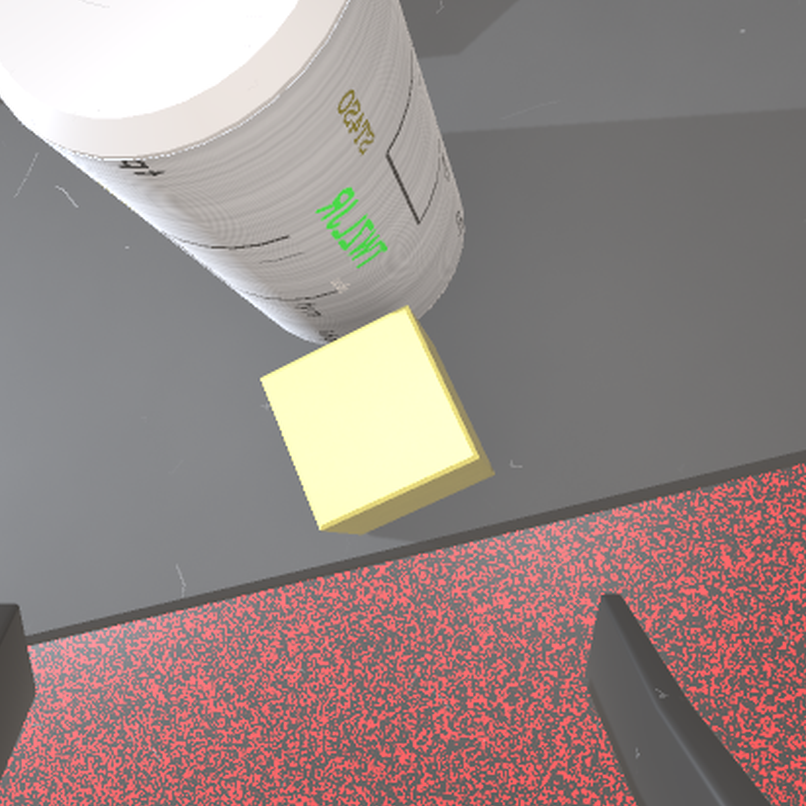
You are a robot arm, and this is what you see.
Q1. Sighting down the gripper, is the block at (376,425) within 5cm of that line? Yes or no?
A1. Yes

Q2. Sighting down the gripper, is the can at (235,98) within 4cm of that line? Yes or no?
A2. No

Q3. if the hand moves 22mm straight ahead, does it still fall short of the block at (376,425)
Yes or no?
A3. Yes

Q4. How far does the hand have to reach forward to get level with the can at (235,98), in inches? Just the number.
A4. 0.2

